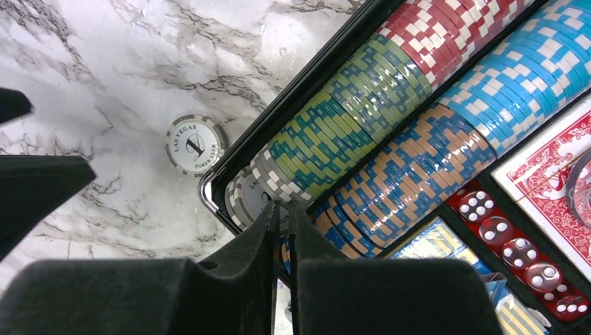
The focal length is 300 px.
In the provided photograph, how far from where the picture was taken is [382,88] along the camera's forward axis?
0.129 m

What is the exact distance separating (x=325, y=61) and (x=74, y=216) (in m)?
0.214

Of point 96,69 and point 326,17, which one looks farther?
point 96,69

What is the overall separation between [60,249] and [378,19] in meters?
0.273

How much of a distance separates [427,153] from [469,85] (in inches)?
1.38

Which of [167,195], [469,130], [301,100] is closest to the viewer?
[469,130]

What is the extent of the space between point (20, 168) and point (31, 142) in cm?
13.2

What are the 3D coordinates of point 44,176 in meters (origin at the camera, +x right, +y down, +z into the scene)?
(-0.105, 0.003, 0.125)

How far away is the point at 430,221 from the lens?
0.159 meters

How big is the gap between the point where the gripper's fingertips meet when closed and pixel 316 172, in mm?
24

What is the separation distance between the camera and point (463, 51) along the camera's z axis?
0.413 ft

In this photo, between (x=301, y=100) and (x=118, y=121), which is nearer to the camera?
(x=301, y=100)

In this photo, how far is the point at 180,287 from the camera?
0.035 meters

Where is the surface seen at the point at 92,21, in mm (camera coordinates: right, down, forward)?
(-130, -93, 189)

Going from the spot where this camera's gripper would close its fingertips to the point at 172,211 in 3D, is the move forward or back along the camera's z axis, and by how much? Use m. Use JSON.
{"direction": "forward", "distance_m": 0.061}

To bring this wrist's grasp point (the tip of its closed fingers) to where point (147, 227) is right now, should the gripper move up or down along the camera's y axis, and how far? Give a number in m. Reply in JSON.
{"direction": "down", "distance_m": 0.023}

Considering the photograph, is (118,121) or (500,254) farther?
(118,121)

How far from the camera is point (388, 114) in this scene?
134 mm

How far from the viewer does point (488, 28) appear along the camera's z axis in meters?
0.123

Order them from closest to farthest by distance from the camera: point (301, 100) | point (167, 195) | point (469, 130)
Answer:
point (469, 130) < point (301, 100) < point (167, 195)

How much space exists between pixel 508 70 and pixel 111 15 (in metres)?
0.220

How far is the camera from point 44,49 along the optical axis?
0.197 metres

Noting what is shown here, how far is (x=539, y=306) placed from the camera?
165mm

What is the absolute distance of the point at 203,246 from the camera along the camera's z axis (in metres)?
0.213

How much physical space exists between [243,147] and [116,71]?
109mm

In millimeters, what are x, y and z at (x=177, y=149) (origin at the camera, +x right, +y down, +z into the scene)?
(-77, -13, 193)

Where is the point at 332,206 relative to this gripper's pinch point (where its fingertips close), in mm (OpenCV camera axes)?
(23, 0, 5)
